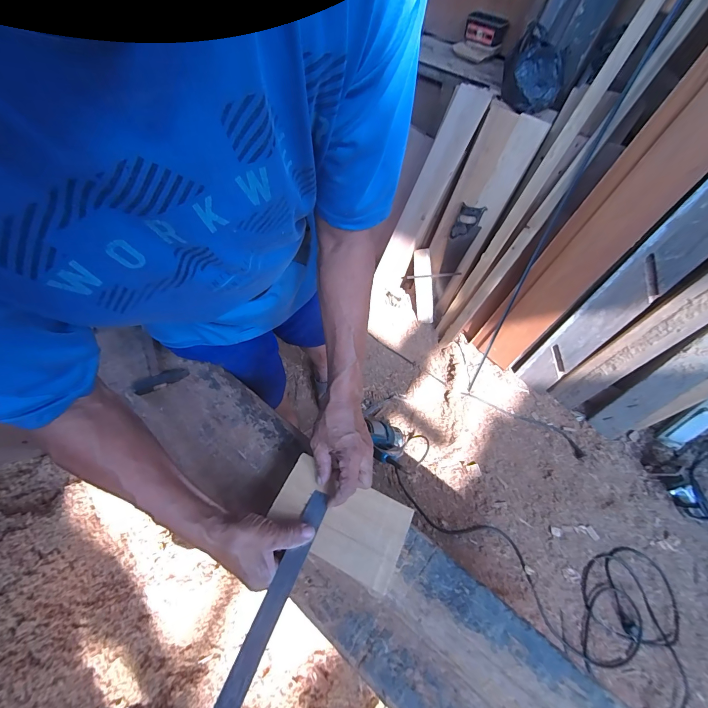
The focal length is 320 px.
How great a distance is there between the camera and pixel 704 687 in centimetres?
91.9

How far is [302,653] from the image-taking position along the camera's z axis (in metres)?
0.63

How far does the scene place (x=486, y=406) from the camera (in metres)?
1.31

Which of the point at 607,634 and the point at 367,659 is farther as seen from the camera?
the point at 607,634

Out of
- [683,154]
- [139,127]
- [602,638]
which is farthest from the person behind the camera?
[602,638]

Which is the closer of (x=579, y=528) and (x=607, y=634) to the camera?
(x=607, y=634)

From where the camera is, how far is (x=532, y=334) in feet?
3.97

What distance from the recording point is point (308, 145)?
0.27m

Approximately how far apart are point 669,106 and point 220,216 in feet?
3.37

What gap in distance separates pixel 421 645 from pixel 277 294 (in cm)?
54.1

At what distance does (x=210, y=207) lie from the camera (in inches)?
9.96

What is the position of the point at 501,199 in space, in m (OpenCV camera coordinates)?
(0.521, -0.547, 1.136)

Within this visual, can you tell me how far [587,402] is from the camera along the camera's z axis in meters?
1.30

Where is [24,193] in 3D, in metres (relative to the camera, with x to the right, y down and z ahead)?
(-0.189, -0.093, 0.185)

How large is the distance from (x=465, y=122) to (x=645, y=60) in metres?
0.45

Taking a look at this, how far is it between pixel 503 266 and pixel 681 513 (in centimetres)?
108.0

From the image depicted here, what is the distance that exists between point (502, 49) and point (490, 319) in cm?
93.7

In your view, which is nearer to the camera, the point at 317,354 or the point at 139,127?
the point at 139,127

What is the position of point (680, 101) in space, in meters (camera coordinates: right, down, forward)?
(0.703, -0.545, 0.693)

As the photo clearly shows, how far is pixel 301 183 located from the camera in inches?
12.29

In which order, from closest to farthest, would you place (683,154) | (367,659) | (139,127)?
1. (139,127)
2. (367,659)
3. (683,154)

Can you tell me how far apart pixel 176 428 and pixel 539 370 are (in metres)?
1.29

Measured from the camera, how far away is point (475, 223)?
1.22 metres
